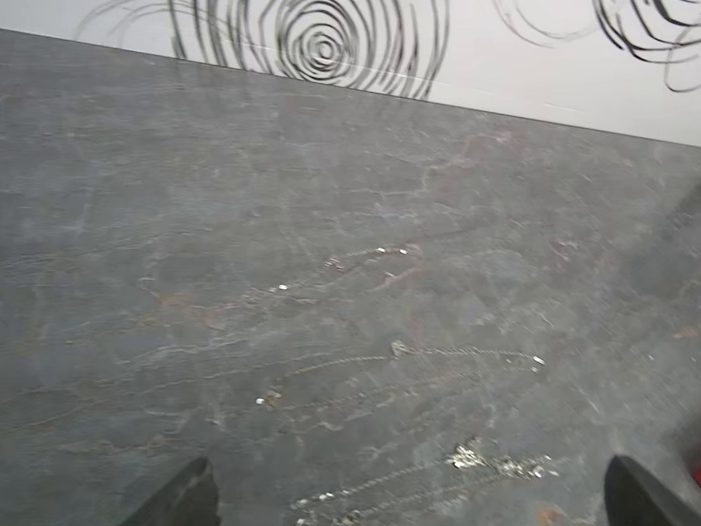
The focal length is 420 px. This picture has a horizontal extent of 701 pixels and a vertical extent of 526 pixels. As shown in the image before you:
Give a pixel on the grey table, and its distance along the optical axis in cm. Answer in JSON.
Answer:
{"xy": [10, 246], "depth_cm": 29.1}

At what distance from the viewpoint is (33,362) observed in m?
0.251

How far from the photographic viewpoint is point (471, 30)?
1.640 feet

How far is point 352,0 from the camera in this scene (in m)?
0.470

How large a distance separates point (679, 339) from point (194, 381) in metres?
0.387

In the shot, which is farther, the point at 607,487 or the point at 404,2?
the point at 404,2

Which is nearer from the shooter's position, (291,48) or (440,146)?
(440,146)

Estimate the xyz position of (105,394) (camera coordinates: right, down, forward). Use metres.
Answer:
(-0.126, 0.064, 0.245)

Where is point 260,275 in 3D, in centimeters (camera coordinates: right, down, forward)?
(-6.1, 0.7, 30.7)

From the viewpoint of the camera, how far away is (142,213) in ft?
1.062

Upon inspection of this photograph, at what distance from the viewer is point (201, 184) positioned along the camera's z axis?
1.155ft

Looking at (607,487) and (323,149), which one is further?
(323,149)

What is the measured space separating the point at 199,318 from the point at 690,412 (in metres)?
0.361

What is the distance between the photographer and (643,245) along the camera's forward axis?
412 mm

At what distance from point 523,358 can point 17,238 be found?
1.130 feet

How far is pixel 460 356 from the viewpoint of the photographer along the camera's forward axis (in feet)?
0.960

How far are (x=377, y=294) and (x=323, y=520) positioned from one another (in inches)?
5.47

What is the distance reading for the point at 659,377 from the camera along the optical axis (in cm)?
31.0
